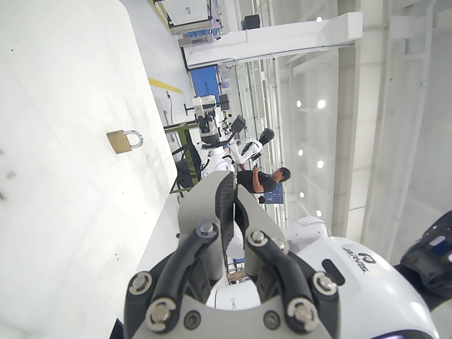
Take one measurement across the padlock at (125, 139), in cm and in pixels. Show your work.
Physical size ≈ 4.2 cm
Edge pixels: (123, 130), (128, 151)
Apparent size = √((128 - 123)² + (151 - 130)²) = 22 px
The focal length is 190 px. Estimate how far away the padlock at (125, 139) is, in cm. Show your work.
Distance from the camera = focal length × physical size / apparent size = 190 × 4.2 / 22 = 36.3 cm
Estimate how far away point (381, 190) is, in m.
3.403
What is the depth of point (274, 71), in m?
5.169
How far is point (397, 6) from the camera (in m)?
2.327
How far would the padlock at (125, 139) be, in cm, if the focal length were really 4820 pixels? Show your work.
Distance from the camera = focal length × physical size / apparent size = 4820 × 4.2 / 22 = 920.2 cm
